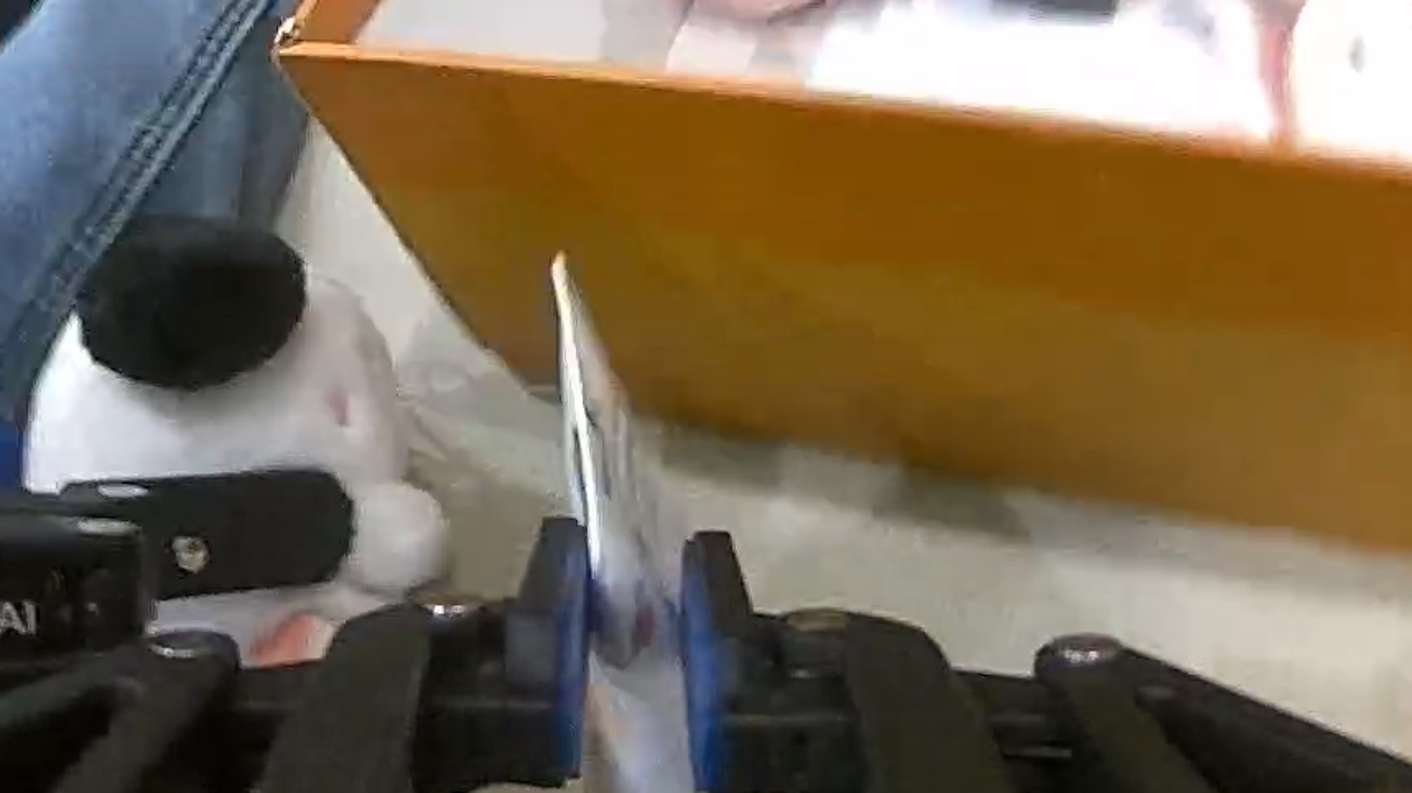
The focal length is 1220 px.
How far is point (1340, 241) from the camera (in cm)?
14.2
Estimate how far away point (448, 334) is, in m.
0.317
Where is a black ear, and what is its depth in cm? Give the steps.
Pixel: (181, 305)
Opposite edges: (192, 221), (192, 389)
Span in pixels = 389 - 221 = 168 px
Actual span ~ 2.9 cm
Distance = focal length * actual span / span in pixels = 1220 * 2.9 / 168 = 21.1 cm
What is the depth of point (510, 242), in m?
0.236
